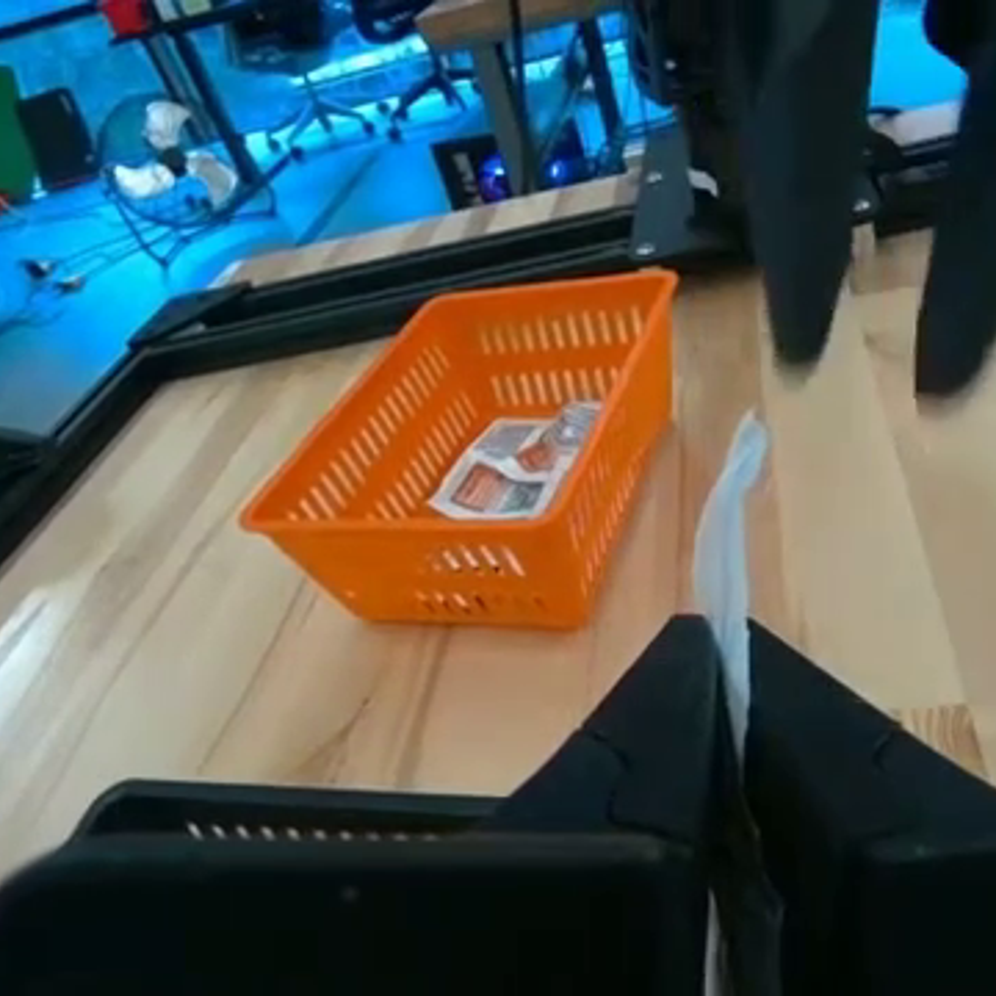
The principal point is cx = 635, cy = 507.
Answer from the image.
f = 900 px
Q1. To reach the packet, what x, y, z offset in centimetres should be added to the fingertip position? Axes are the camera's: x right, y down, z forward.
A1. (-5.7, -3.5, 25.4)

